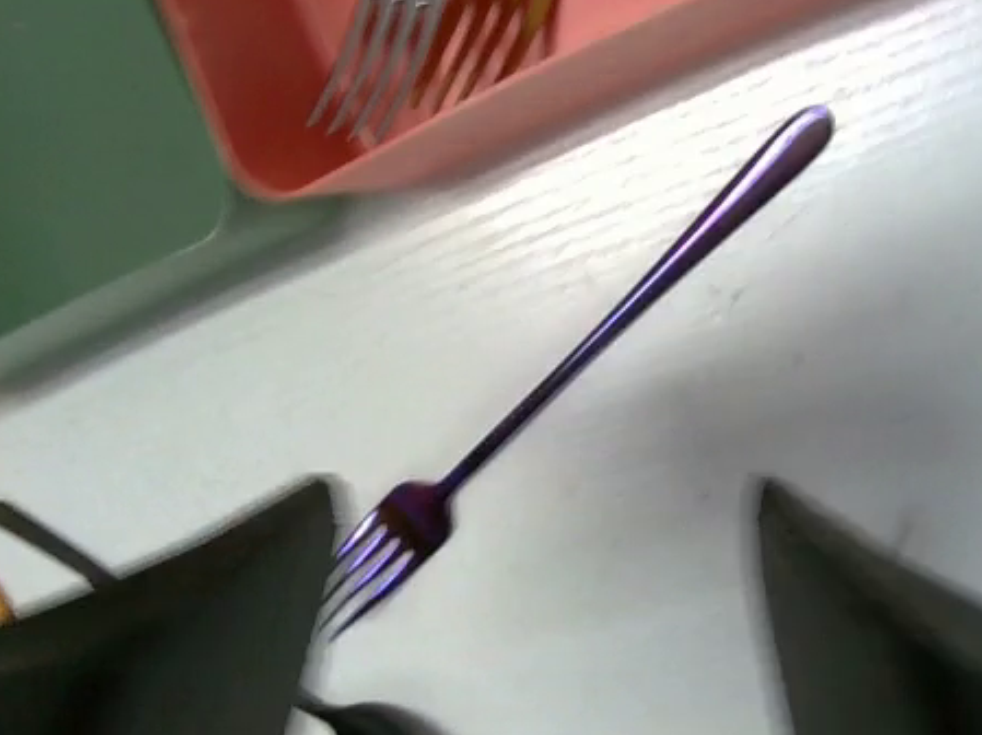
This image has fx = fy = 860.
Query: gripper to the purple fork at (602, 329): go left or go right? Tell me briefly.
Result: Right, I think.
Query: From the tips of the fingers, how far forward along the approach axis is the purple fork at (602, 329)? Tell me briefly.
Result: About 89 mm, forward only.
